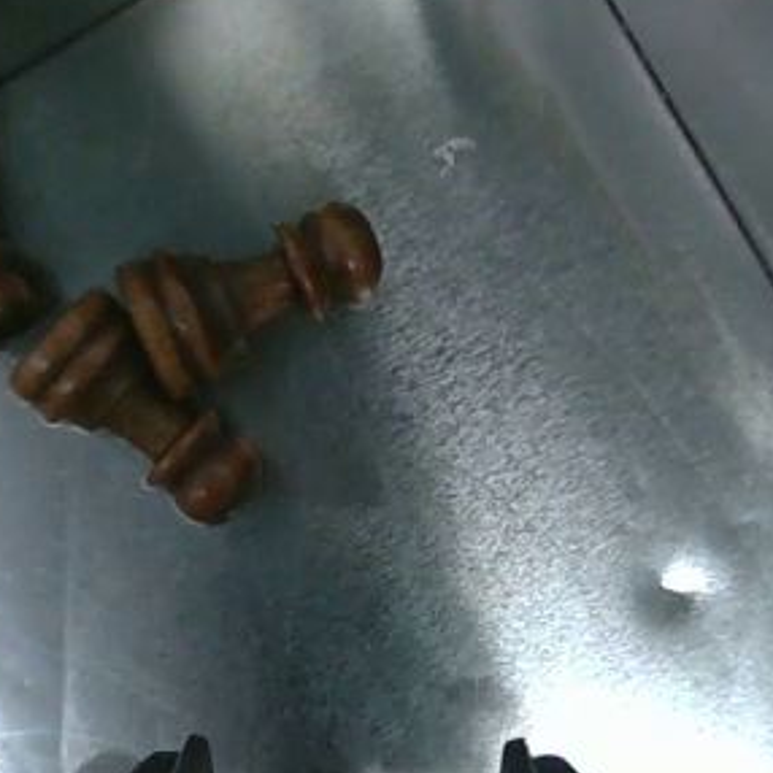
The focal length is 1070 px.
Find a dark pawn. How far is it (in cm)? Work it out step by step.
Position in the image: (195, 309)
Endpoints: (139, 336), (380, 256)
Span in pixels = sqrt((380 - 139)^2 + (336 - 256)^2) = 254 px
Actual span ≈ 2.7 cm
Distance from the camera = focal length * actual span / span in pixels = 1070 * 2.7 / 254 = 11.4 cm
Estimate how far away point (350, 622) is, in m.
0.125
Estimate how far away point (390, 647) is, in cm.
12.5
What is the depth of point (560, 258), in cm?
12.4
